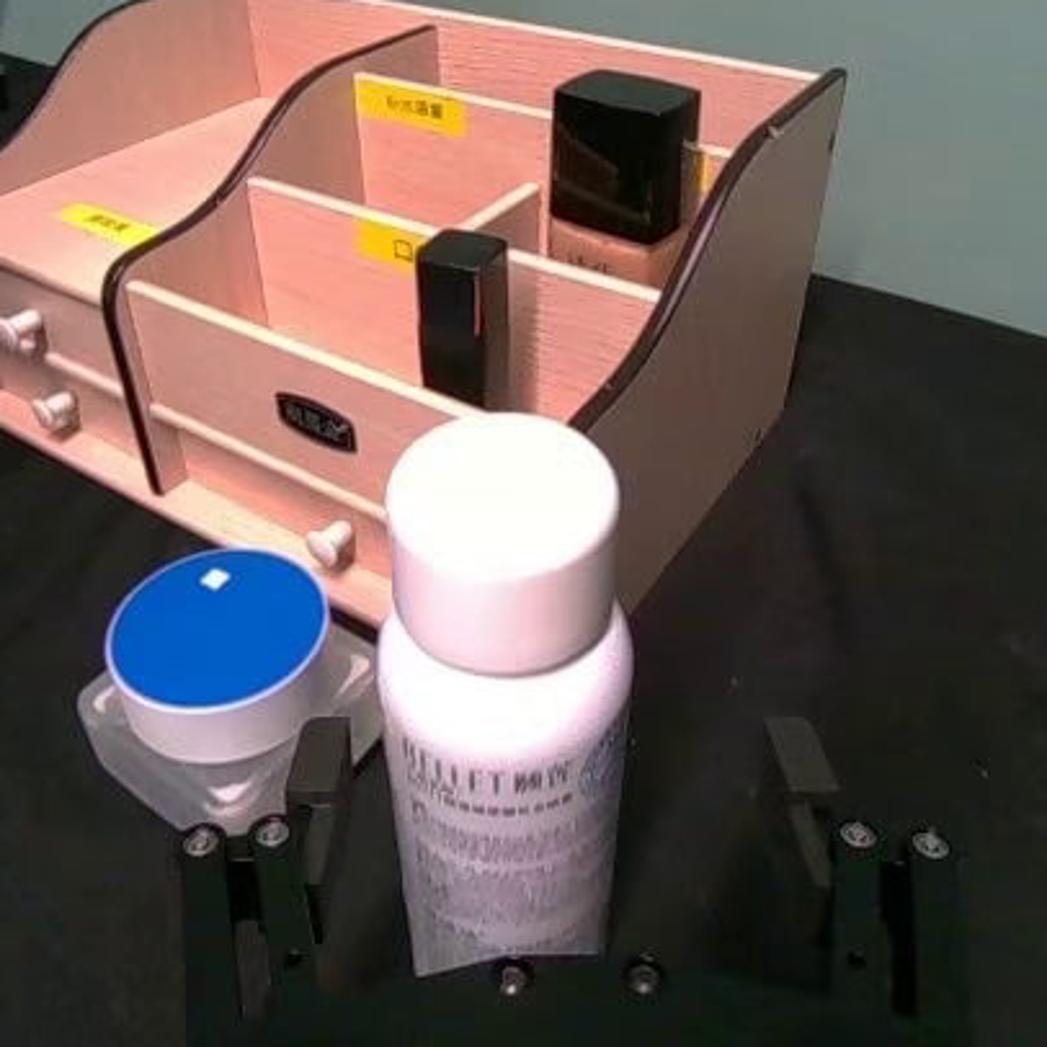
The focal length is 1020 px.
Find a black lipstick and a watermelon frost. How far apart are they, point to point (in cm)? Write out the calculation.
Black lipstick: pixel (462, 310), depth ≈ 26.3 cm
Watermelon frost: pixel (217, 671), depth ≈ 23.5 cm
Gap in the image plane ≈ 10.3 cm
Depth gap = 26.3 - 23.5 = 2.8 cm
Distance = √(gap in the image plane² + depth gap²) = √(10.3² + 2.8²) = 10.7 cm
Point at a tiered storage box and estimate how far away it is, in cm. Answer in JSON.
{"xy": [713, 354], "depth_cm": 30.5}
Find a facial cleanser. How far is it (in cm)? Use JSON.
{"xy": [504, 715], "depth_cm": 15.5}
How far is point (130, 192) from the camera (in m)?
0.390
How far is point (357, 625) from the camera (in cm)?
32.3
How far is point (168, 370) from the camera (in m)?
0.326
